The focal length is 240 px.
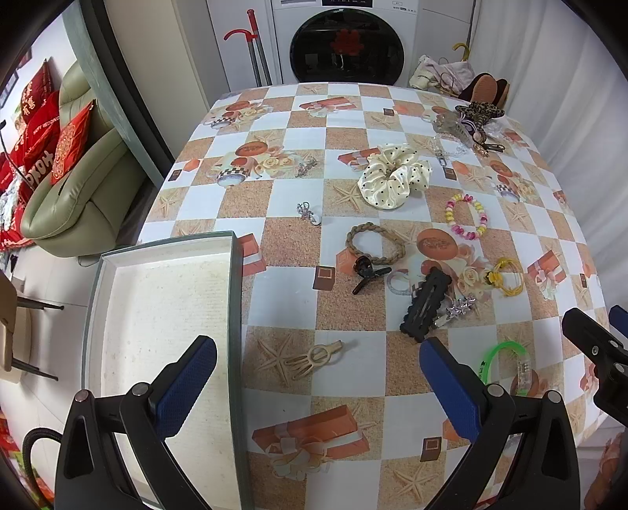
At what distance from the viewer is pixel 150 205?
3.479ft

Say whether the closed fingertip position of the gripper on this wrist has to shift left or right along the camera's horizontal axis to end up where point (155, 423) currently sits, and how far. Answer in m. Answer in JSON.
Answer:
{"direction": "left", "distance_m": 0.053}

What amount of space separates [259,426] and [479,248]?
312 millimetres

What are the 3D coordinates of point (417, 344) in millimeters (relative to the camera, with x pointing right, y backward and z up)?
(97, -211, -73)

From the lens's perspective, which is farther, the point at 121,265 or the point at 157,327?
the point at 121,265

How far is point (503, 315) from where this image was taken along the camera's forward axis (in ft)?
0.700

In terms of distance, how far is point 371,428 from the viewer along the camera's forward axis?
0.180 meters

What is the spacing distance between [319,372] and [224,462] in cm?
13.3

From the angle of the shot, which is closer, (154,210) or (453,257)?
(453,257)

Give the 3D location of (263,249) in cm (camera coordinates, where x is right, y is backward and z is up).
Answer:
(-5.9, -26.3, 2.1)

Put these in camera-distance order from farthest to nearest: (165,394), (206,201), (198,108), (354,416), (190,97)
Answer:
(198,108), (190,97), (206,201), (354,416), (165,394)

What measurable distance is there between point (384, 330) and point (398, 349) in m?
0.023

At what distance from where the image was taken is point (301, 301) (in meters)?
0.236

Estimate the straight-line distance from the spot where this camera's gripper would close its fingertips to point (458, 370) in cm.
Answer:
7.8

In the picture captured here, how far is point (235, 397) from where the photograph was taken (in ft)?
0.572

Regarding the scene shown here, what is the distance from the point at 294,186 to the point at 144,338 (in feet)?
0.865

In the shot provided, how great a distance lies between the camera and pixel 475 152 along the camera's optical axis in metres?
0.330

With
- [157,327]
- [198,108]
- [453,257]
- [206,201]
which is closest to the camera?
[157,327]

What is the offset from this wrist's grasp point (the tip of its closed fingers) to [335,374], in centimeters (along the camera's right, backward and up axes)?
(1.7, -7.4, -6.1)

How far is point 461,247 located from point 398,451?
232 millimetres

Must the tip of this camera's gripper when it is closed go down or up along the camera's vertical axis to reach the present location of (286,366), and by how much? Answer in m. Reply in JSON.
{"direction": "down", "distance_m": 0.055}

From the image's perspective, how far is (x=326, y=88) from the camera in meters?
0.415

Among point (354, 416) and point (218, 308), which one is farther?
point (218, 308)

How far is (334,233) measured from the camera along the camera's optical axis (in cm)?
26.6

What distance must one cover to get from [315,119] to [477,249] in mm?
331

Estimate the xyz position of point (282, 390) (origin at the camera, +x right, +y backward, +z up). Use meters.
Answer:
(-0.031, -0.200, -0.111)

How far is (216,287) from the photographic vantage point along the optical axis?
0.795 feet
